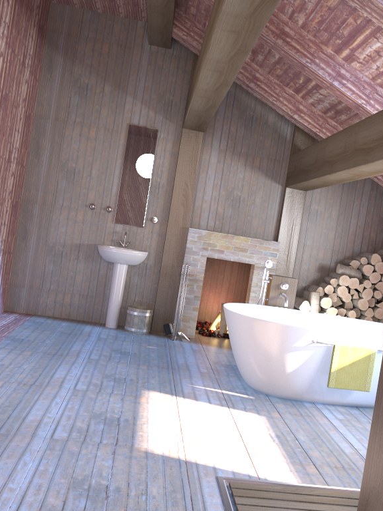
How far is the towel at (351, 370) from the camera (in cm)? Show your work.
Edges: (355, 346), (349, 390)
Real size ≈ 35.2 cm
Size in the image = √((355 − 349)² + (390 − 346)²) = 44 px
Focal length ≈ 590 px
Depth = focal length × real size / size in the image = 590 × 35.2 / 44 = 472.0 cm
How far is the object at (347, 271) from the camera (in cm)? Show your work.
Edges: (336, 267), (362, 275)
Real size ≈ 32.9 cm
Size in the image = √((362 − 336)² + (275 − 267)²) = 27 px
Depth = focal length × real size / size in the image = 590 × 32.9 / 27 = 718.9 cm
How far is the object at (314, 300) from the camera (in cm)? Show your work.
Edges: (315, 291), (315, 312)
Real size ≈ 25.1 cm
Size in the image = 312 − 291 = 21 px
Depth = focal length × real size / size in the image = 590 × 25.1 / 21 = 705.2 cm
